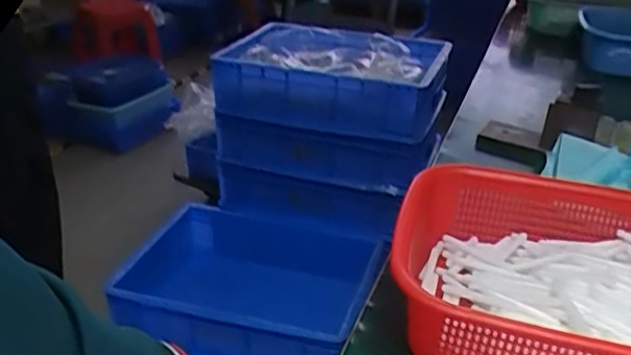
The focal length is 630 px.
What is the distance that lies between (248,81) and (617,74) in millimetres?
625

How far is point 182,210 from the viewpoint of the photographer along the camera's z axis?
1231 millimetres

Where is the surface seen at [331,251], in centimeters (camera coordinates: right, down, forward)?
(3.1, 14.2, 121.1)

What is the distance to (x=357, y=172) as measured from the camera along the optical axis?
1140 millimetres

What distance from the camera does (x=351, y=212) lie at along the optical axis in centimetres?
118.9

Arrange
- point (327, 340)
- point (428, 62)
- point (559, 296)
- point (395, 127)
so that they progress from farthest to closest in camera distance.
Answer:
point (428, 62) → point (395, 127) → point (327, 340) → point (559, 296)

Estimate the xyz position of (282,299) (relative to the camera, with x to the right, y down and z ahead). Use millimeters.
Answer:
(-64, 237, 1224)

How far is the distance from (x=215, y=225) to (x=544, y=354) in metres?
0.94

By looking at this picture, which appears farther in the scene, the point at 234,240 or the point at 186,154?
the point at 186,154

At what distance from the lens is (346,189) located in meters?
1.18

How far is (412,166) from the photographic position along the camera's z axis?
3.598ft

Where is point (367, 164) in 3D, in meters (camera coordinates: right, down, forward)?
(0.093, -0.023, 1.127)

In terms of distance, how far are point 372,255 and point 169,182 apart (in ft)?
3.29

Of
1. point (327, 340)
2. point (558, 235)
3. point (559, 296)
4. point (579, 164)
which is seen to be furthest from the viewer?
point (327, 340)

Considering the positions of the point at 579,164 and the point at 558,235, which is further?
the point at 579,164

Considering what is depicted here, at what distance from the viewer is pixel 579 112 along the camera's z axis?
0.70 m

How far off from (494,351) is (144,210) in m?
1.80

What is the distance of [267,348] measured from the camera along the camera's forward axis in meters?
0.96

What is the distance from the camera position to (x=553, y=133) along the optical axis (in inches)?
29.62

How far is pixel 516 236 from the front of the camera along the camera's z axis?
0.54 meters

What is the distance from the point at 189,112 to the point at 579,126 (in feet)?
4.44

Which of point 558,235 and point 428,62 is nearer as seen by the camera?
point 558,235

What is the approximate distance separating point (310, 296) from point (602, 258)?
2.578 feet
